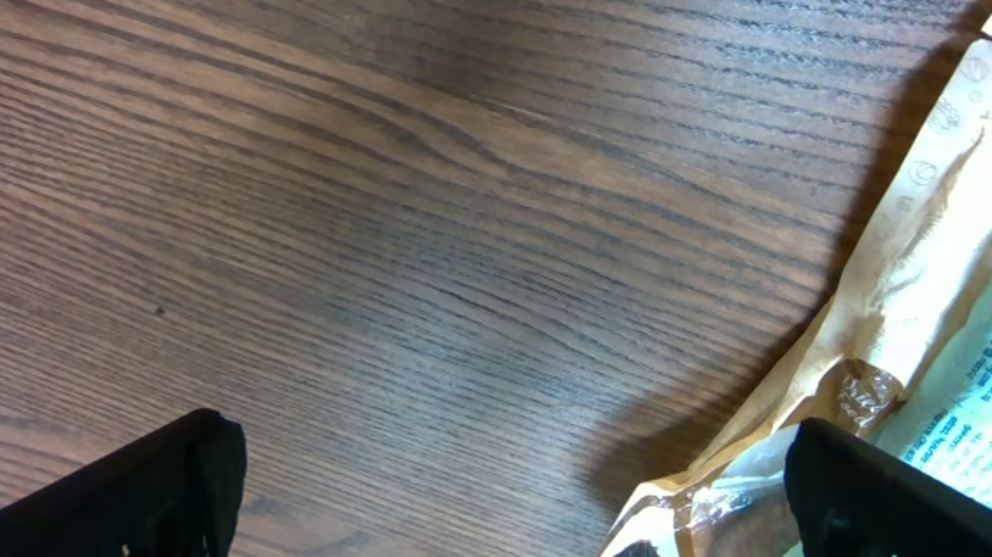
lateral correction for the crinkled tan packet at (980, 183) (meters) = 0.12 right
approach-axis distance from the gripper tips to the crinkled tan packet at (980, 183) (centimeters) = 6
